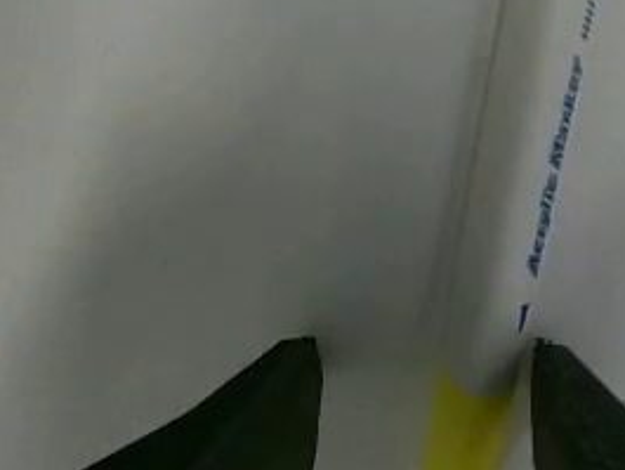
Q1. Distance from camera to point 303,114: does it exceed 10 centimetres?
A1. yep

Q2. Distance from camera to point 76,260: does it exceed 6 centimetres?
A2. yep

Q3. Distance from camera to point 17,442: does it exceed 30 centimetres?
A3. nope

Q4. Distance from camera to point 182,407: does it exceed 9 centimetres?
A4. yep

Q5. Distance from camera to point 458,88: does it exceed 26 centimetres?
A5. nope

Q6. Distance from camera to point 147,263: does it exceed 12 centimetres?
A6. yep

